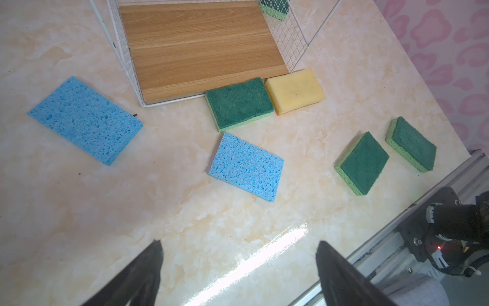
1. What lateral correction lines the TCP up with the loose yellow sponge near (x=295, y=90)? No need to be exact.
right 12 centimeters
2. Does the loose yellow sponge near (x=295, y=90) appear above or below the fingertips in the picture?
above
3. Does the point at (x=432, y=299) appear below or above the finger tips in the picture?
below
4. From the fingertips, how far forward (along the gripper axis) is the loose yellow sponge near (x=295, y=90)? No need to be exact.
30 centimeters
